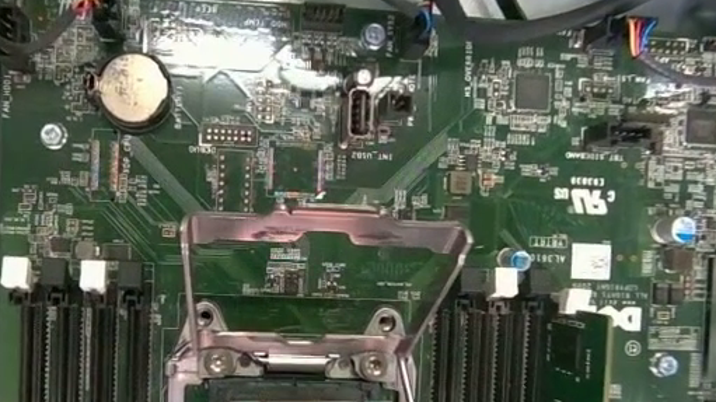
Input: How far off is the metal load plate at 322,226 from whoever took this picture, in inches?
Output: 6.8in
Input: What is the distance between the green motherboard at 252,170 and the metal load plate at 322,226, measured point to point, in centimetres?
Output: 2.8cm
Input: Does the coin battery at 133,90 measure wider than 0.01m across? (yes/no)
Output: yes
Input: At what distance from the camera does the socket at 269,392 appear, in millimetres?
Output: 158mm
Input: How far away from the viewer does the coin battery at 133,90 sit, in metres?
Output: 0.161m
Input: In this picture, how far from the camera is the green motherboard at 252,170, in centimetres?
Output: 17.0cm
